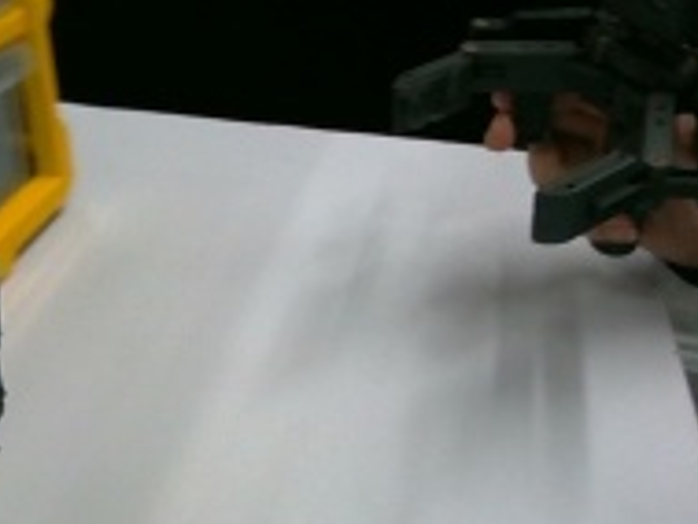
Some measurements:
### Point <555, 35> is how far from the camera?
Approximately 34.9 centimeters

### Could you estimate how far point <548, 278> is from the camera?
Approximately 42.8 centimeters

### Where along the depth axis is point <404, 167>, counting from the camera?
Approximately 52.6 centimeters

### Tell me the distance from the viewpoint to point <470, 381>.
Approximately 35.8 centimeters

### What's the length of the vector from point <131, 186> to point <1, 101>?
Approximately 10.7 centimeters

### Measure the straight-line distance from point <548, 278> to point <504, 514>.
Approximately 16.2 centimeters

